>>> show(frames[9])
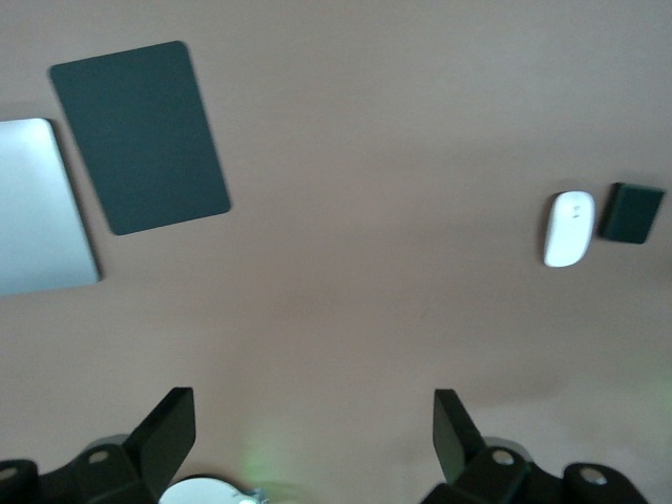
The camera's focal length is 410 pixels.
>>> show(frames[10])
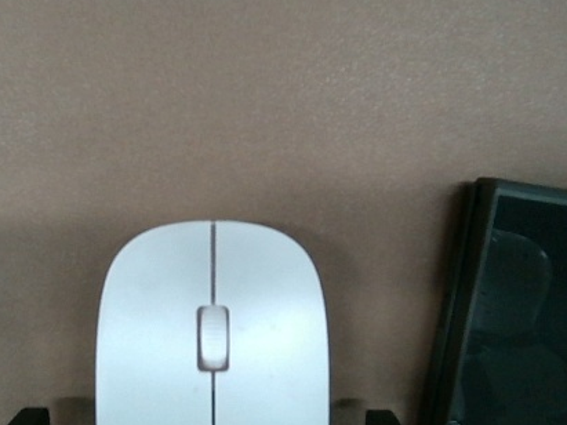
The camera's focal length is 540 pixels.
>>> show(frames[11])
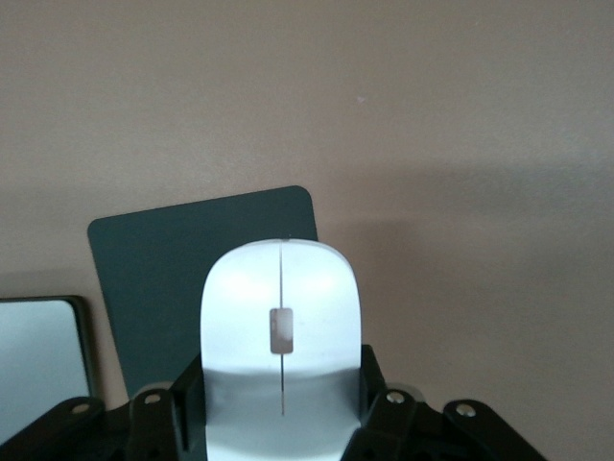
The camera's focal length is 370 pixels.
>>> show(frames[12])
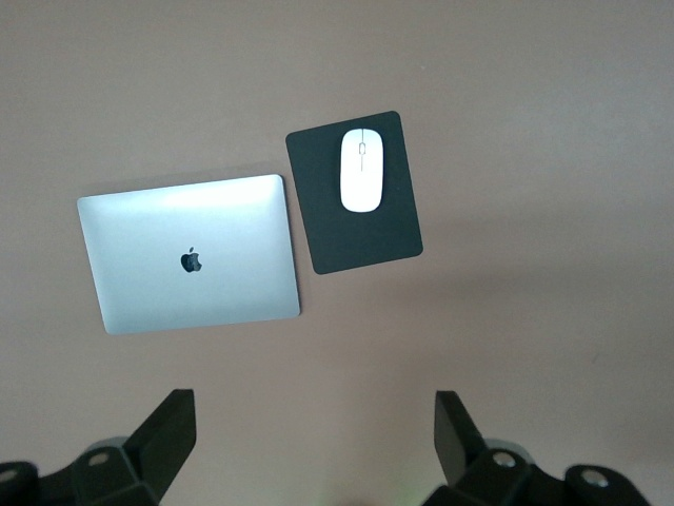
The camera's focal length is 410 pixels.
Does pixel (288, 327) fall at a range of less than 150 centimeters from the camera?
Yes.

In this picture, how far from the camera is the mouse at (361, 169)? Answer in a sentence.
In this image, the depth of the mouse at (361, 169) is roughly 55.7 centimeters.

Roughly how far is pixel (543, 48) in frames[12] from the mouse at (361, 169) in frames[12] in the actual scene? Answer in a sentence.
Between pixel (543, 48) in frames[12] and the mouse at (361, 169) in frames[12], the distance is 29.9 centimeters.

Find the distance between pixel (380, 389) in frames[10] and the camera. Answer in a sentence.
The depth at pixel (380, 389) in frames[10] is 15.2 centimeters.

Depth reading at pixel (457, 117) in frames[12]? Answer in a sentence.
In camera coordinates, pixel (457, 117) in frames[12] has a depth of 57.2 centimeters.

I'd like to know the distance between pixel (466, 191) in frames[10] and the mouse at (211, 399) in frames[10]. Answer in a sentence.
The 3D distance between pixel (466, 191) in frames[10] and the mouse at (211, 399) in frames[10] comes to 8.8 centimeters.

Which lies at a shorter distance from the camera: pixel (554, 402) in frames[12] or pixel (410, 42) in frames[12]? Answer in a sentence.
In the comparison between pixel (554, 402) in frames[12] and pixel (410, 42) in frames[12], the closer to the camera is pixel (410, 42) in frames[12].

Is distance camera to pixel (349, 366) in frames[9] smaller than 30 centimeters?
No.

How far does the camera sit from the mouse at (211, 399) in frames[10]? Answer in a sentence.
The image puts the mouse at (211, 399) in frames[10] at a depth of 12.2 centimeters.

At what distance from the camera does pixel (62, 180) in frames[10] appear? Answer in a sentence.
Pixel (62, 180) in frames[10] lies at roughly 13.9 centimeters from the camera.

